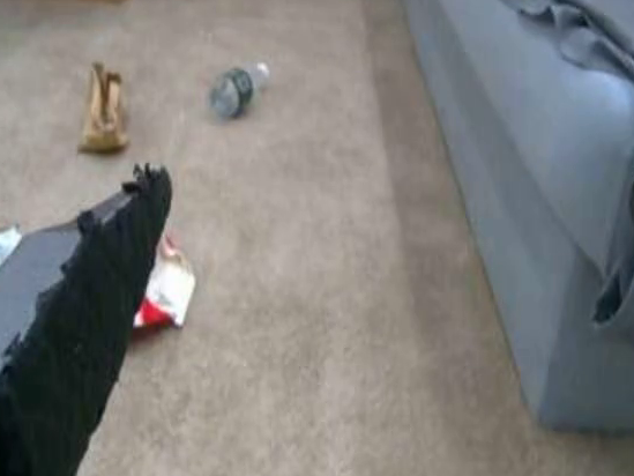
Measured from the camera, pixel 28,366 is 6.9 cm away.
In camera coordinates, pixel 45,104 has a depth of 112.0 cm.
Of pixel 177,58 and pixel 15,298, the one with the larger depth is pixel 177,58.
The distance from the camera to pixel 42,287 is 7.6 cm.
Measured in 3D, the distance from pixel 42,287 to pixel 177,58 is 132.0 cm.
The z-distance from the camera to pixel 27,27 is 142.3 cm.
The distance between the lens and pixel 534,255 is 59.6 cm.
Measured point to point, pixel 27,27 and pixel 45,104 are 40.7 cm apart.
